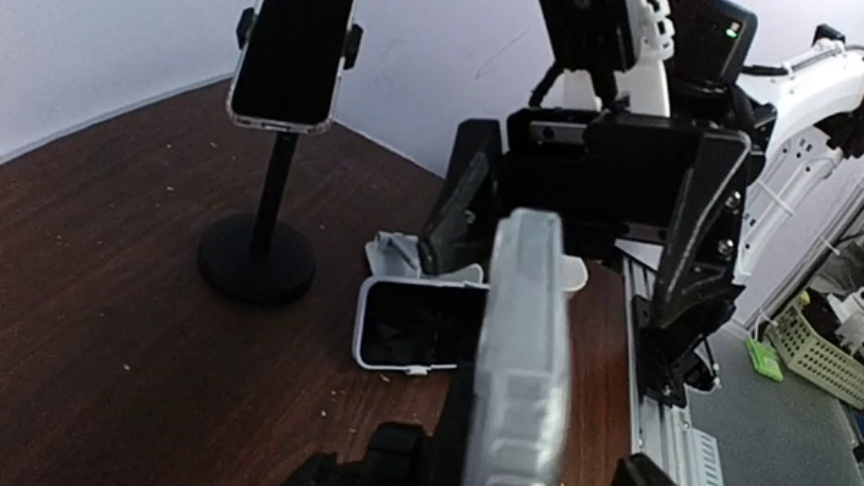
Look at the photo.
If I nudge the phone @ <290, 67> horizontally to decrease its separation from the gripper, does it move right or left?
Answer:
right
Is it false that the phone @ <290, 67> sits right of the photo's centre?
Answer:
yes
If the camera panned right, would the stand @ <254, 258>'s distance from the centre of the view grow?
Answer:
yes
